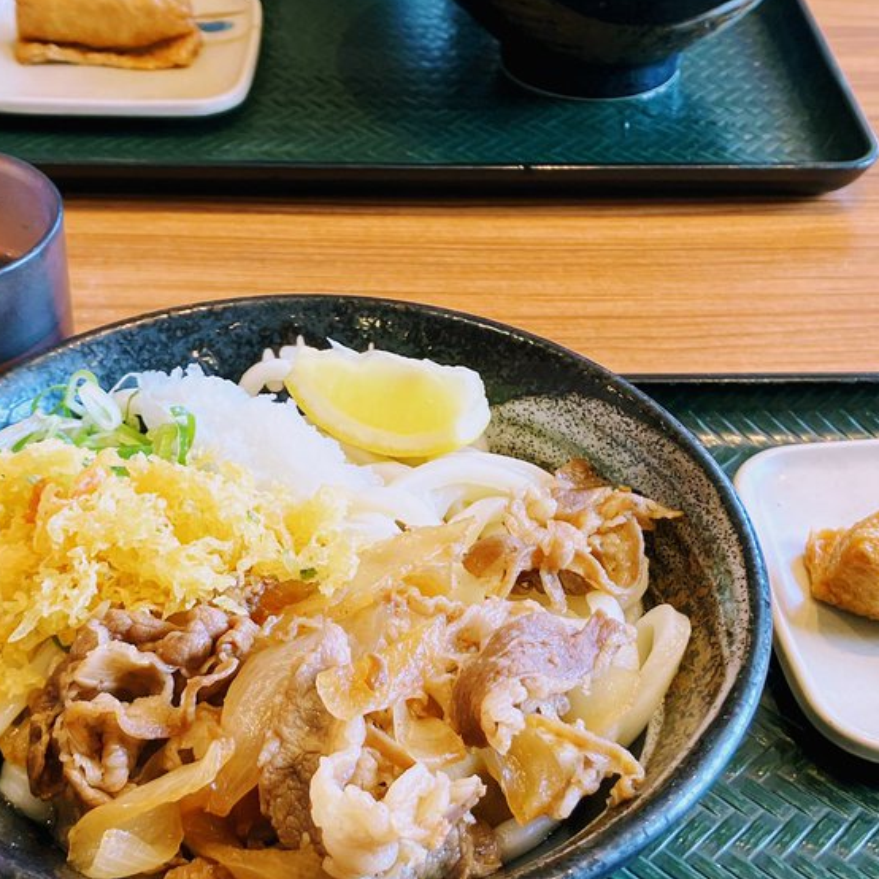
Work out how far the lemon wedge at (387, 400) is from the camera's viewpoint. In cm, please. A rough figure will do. 46cm, roughly.
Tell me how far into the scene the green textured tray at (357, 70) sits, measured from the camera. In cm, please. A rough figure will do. The camera is 68cm from the green textured tray at (357, 70).
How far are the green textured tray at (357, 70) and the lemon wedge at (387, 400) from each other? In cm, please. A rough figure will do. Straight line: 26cm.
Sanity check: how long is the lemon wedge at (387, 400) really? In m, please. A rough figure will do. It measures roughly 0.05m.
